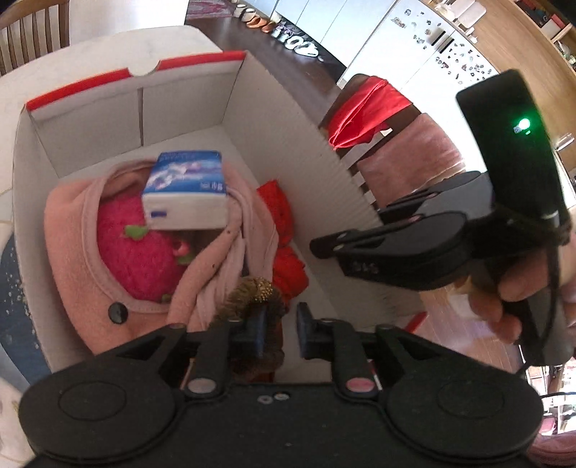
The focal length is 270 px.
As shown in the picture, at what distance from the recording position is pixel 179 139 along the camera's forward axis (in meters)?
0.259

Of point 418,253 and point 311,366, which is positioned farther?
point 311,366

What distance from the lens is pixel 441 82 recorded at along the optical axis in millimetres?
1150

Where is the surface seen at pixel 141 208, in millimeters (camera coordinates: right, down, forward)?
(-86, -23, 145)

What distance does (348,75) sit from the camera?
1.595m

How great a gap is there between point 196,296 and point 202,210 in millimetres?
50

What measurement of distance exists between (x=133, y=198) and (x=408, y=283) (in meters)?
0.161

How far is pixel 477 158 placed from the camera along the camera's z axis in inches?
48.35

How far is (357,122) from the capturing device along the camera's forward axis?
51.8 cm

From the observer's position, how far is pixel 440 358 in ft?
0.216

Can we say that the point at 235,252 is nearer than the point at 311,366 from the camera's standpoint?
Yes

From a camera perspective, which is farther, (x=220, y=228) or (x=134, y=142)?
(x=134, y=142)

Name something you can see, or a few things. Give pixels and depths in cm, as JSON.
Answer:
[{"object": "white cardboard box", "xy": [273, 119], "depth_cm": 21.6}, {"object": "pink plush toy", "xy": [136, 248], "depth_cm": 13.5}]

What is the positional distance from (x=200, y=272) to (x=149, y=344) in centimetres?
6.7

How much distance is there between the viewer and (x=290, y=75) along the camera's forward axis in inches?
62.30

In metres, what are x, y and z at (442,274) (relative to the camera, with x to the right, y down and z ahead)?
(0.062, 0.011, 0.091)

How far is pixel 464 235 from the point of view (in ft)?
0.285

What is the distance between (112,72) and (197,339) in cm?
20.1
